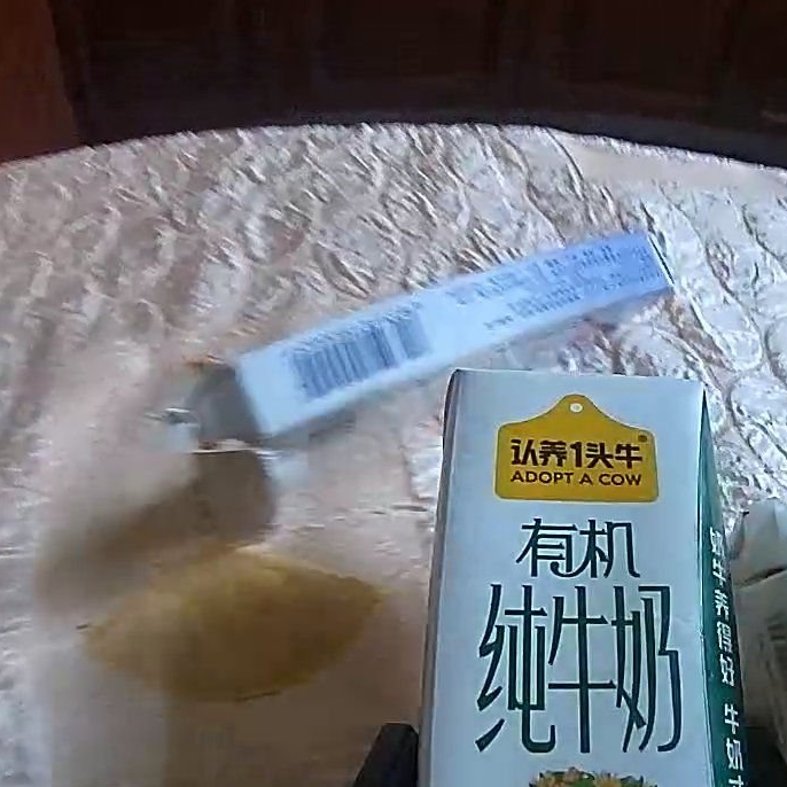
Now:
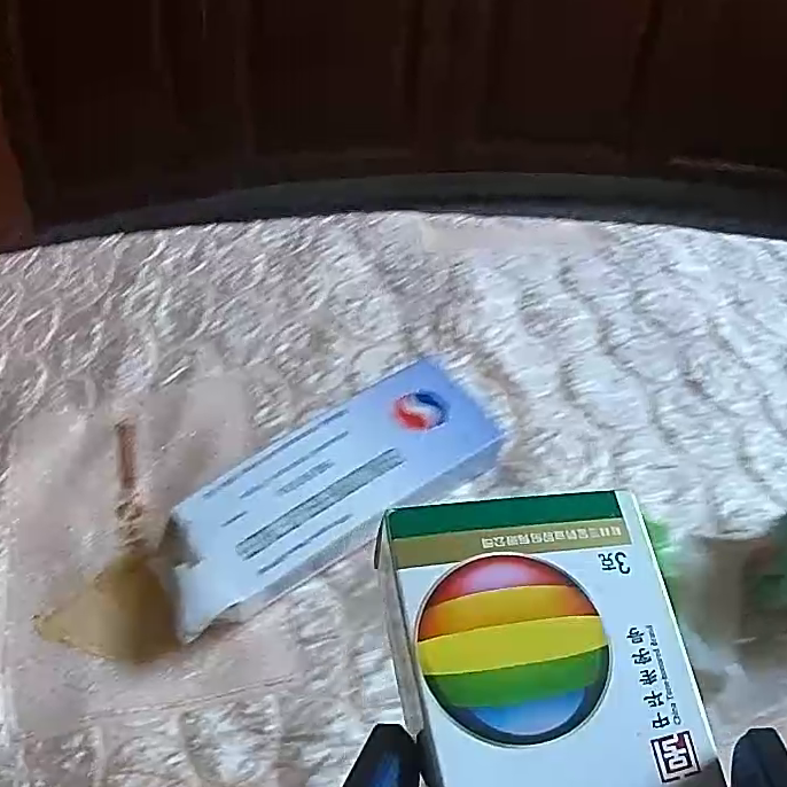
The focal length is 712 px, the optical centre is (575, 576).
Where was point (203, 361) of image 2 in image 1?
[309, 288]
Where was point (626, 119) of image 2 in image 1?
[718, 68]
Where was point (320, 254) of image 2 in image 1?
[454, 166]
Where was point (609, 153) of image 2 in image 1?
[698, 101]
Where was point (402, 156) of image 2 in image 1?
[480, 89]
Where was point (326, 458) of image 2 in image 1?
hidden
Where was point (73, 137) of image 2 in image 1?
[128, 54]
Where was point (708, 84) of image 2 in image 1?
out of view
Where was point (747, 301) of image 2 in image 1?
out of view
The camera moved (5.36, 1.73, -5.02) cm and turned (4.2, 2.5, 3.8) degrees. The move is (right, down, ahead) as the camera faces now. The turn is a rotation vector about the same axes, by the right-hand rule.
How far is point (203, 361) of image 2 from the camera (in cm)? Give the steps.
Same point in image 1: (309, 288)
Lens distortion: too large to triangulate
Depth ≈ 24.9 cm
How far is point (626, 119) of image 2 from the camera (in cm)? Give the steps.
Same point in image 1: (718, 68)
Lens distortion: too large to triangulate
Depth ≈ 112.3 cm
